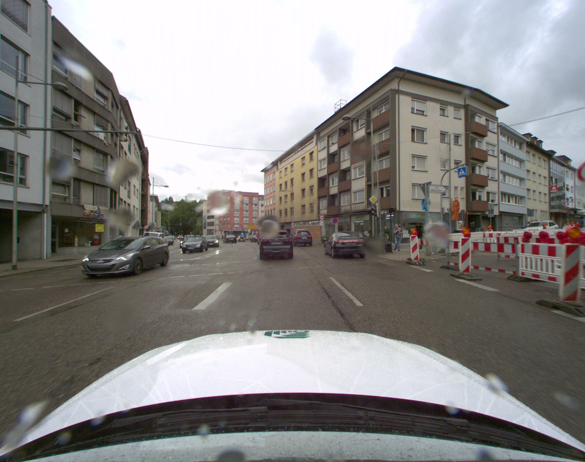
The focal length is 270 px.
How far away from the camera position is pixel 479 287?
6.78m

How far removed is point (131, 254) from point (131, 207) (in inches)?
1231

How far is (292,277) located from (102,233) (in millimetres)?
26279

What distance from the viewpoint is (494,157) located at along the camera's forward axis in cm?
3381

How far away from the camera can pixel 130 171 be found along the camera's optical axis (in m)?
36.5

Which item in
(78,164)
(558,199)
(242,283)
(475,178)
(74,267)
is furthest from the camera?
(558,199)

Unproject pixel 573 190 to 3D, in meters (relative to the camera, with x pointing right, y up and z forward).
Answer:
(59.88, 8.56, 60.49)

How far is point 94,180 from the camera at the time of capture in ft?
70.8

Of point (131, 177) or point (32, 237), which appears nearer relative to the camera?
point (32, 237)

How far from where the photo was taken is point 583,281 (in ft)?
20.3

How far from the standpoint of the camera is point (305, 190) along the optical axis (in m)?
47.4

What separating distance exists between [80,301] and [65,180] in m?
17.7

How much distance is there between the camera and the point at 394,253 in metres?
16.0

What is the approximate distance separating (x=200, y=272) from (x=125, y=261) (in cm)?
268

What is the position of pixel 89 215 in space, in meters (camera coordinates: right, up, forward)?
(-15.93, 1.22, 20.81)

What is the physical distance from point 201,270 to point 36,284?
17.1 feet

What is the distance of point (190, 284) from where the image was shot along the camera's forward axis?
807 centimetres

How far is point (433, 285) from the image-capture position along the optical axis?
7.12 metres

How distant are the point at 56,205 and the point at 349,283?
2031 centimetres

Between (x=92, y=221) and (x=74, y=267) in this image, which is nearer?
(x=74, y=267)

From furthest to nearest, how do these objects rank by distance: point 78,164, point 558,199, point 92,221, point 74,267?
point 558,199
point 92,221
point 78,164
point 74,267

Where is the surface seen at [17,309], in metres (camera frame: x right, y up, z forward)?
(-5.81, -1.63, 5.59)

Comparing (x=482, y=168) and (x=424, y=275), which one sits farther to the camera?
(x=482, y=168)
